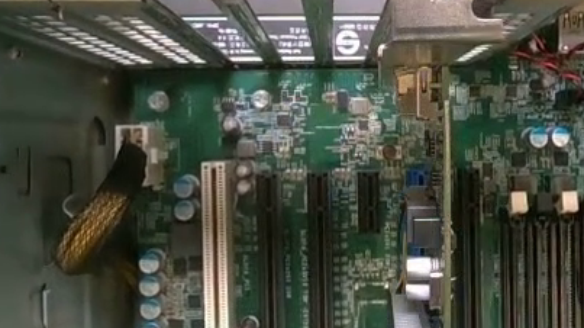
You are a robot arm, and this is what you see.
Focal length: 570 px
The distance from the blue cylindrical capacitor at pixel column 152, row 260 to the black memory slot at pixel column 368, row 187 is 9 cm.
